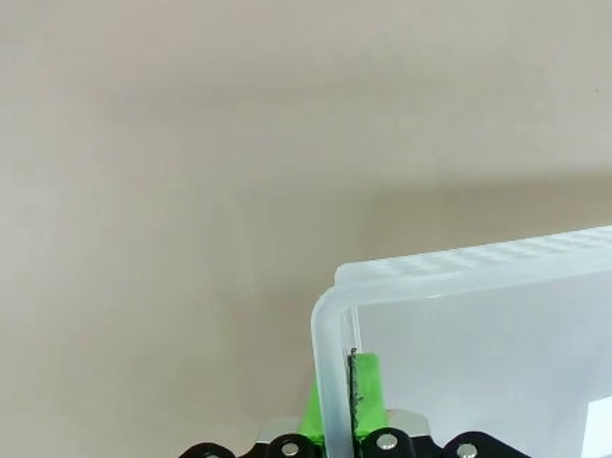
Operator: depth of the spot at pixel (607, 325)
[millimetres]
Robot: 195 millimetres
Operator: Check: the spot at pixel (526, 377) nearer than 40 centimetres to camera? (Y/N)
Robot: Y
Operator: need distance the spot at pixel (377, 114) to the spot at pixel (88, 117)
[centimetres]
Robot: 14.3 centimetres
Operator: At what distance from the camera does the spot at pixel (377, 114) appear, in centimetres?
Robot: 21.9 centimetres
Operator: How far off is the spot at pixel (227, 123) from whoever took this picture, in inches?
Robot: 9.0 inches
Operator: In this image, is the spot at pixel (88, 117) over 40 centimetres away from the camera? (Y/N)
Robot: N
